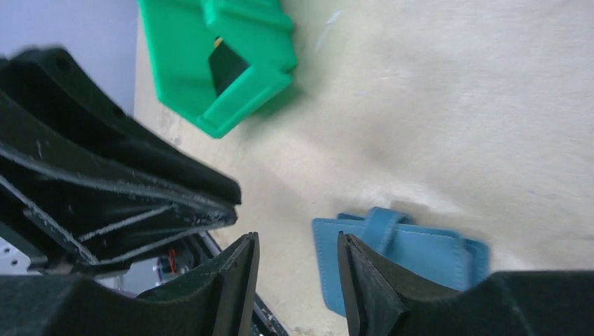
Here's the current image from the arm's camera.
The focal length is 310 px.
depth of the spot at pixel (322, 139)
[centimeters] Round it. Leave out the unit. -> 24
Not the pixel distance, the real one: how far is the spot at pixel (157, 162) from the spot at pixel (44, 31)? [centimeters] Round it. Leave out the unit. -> 53
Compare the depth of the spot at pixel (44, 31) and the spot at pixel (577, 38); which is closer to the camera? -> spot at pixel (577, 38)
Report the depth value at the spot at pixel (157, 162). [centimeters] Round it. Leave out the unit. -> 16
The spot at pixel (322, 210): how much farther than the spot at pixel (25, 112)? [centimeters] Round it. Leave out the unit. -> 12
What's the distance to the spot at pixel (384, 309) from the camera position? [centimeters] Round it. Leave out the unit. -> 7
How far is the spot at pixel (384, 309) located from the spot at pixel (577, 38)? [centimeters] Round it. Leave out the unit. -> 15
